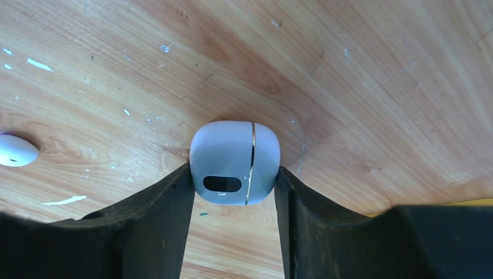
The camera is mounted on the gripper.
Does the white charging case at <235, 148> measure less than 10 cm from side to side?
yes

